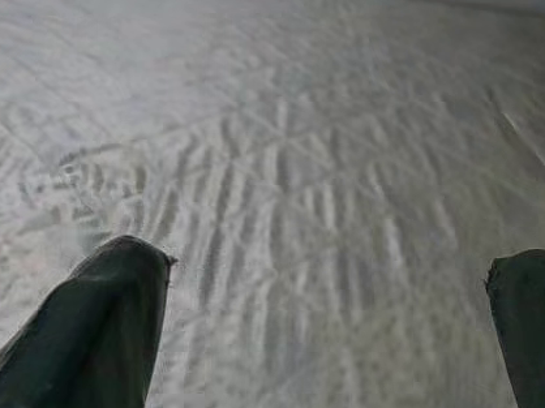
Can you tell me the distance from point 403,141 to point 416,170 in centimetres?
7.2

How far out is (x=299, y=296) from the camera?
0.510 meters

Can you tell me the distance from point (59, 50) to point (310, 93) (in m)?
0.400

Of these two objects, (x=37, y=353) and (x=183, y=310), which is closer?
(x=37, y=353)

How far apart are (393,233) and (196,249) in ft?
0.735

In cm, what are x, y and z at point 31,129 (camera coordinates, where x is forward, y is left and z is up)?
(68.2, 30.1, 9.2)

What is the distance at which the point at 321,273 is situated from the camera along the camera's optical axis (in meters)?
0.539

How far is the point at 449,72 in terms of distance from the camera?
980 millimetres

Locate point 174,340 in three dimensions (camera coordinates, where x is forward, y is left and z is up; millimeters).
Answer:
(453, 85, -119)

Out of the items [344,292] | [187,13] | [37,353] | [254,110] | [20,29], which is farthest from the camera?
[187,13]

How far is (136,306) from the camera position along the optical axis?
3.19 inches

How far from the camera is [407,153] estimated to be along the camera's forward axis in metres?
0.745

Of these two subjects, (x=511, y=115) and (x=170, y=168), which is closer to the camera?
(x=170, y=168)

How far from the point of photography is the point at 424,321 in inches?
19.79

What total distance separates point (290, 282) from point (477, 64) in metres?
0.716

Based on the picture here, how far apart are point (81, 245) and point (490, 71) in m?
0.825

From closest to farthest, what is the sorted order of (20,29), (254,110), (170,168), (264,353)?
(264,353) → (170,168) → (254,110) → (20,29)

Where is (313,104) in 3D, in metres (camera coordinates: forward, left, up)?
(0.816, -0.063, 0.149)

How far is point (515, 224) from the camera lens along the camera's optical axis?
645 mm

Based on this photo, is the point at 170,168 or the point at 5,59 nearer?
the point at 170,168

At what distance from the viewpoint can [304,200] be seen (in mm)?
630

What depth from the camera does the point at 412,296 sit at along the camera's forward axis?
0.527 metres
